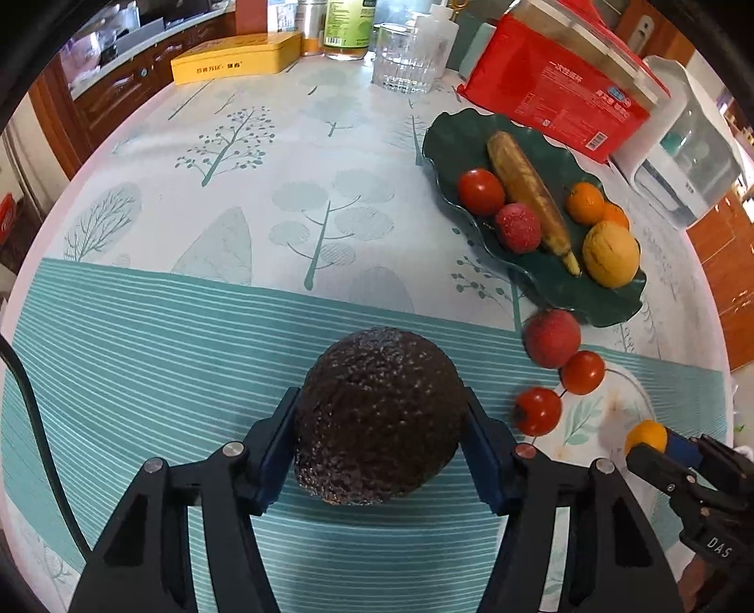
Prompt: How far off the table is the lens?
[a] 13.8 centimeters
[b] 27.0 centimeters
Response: [a]

